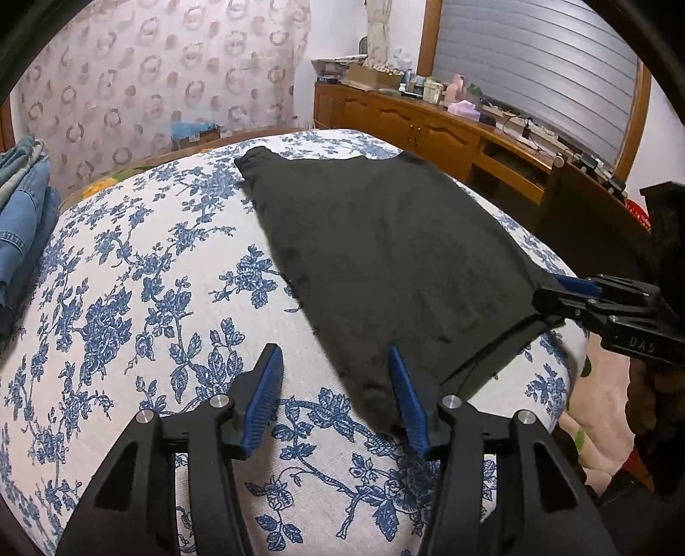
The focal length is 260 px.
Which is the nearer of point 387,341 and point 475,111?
point 387,341

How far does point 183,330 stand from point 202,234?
8.8cm

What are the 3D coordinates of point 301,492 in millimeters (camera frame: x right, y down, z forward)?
(-14, 84, 84)

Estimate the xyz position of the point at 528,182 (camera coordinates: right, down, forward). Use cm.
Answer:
(81.6, -44.4, 83.5)

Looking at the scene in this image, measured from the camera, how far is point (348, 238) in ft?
0.596

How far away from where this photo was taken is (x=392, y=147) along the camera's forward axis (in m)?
0.370

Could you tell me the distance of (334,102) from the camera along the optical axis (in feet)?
5.329

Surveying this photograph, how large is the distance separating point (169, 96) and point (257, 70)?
0.665 meters

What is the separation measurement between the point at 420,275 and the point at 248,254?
116 mm

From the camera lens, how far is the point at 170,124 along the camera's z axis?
4.319 ft

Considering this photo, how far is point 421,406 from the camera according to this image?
0.244ft

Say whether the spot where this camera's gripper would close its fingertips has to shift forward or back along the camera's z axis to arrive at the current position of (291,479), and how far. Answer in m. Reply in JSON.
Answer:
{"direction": "back", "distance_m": 0.043}

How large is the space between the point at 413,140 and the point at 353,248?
140.0 centimetres

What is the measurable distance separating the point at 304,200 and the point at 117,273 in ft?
0.530

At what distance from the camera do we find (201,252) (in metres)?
0.172

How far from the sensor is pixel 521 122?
3.117ft

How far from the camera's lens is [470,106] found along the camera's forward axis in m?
1.013

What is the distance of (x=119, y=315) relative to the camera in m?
0.128

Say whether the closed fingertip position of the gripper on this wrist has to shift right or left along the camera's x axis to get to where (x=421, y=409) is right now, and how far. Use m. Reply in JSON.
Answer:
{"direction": "right", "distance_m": 0.027}

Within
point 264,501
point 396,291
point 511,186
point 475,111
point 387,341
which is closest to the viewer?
point 264,501

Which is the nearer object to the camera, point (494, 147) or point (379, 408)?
point (379, 408)

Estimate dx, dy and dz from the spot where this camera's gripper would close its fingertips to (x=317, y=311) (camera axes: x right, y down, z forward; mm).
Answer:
(-10, -22, 14)

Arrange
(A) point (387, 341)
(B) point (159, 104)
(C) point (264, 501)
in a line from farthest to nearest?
(B) point (159, 104) → (A) point (387, 341) → (C) point (264, 501)

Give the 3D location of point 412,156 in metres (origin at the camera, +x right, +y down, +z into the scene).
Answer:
(0.099, -0.168, 0.300)

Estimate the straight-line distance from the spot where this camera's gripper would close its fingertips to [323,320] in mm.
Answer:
21

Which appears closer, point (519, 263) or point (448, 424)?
point (448, 424)

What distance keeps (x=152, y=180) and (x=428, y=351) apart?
341mm
